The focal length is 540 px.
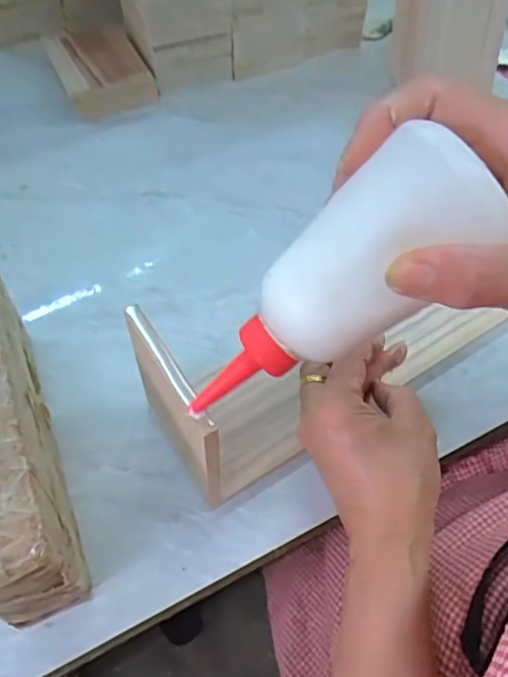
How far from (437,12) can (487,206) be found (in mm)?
463

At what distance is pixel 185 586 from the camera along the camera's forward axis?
1.053 ft

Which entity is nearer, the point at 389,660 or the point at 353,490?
the point at 389,660

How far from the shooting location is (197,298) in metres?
0.443

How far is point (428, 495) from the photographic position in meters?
0.298

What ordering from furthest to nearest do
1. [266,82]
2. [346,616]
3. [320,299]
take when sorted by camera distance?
[266,82] → [346,616] → [320,299]

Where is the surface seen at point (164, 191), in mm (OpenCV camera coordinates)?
(-85, -139, 513)

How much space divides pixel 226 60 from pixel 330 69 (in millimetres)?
129

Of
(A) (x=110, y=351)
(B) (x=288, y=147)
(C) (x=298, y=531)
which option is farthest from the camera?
(B) (x=288, y=147)

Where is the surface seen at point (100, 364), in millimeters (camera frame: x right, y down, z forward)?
(-116, 20, 406)

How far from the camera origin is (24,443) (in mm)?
262

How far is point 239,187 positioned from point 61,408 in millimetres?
268

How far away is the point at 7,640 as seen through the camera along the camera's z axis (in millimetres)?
300

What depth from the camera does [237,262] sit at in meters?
0.460

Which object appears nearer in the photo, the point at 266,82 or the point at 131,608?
the point at 131,608

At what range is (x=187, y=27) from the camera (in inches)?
21.09

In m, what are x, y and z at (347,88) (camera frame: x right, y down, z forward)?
(0.105, -0.284, 0.617)

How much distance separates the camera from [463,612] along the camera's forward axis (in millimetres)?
312

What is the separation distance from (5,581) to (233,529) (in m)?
0.147

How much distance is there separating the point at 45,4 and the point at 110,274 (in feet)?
1.265

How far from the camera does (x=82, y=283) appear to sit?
1.458 feet

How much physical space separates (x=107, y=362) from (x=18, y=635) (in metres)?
0.185

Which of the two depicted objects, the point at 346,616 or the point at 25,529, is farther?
the point at 346,616
